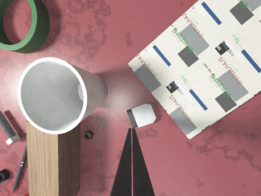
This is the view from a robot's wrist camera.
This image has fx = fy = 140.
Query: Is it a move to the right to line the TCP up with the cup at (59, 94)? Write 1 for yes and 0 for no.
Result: 0
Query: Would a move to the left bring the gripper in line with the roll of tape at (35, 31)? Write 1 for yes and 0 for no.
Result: 1
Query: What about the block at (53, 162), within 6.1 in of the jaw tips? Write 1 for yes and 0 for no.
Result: 1
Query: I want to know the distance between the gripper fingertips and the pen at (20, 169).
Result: Roughly 231 mm.
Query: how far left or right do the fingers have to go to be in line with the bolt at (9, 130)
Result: Estimate: 203 mm to the left.
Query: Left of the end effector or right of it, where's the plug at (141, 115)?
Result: Should be right.
